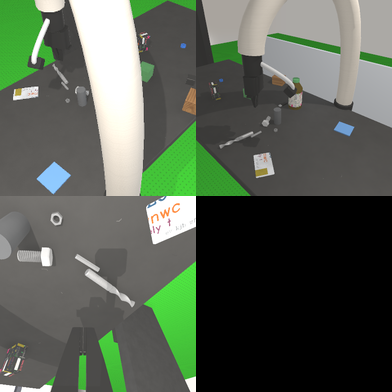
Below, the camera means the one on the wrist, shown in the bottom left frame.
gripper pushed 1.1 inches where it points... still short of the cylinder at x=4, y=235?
Yes.
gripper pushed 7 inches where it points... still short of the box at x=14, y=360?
No.
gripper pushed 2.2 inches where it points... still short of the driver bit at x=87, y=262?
Yes.
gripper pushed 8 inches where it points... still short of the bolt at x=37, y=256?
No.
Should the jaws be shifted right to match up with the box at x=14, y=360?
No.
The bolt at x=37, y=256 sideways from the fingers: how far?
Maybe 0.066 meters to the left.
